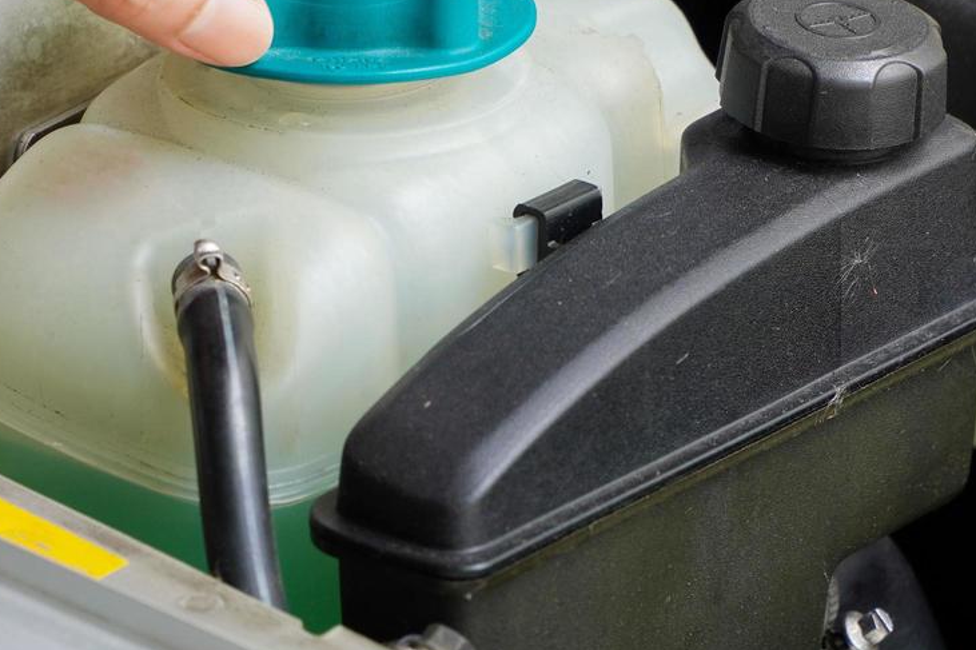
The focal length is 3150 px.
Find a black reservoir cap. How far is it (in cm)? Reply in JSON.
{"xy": [832, 68], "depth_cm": 69.0}
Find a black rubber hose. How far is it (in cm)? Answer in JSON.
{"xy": [226, 422], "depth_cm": 65.3}
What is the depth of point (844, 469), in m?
0.720
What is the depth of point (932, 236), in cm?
71.3
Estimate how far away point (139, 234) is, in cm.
70.1
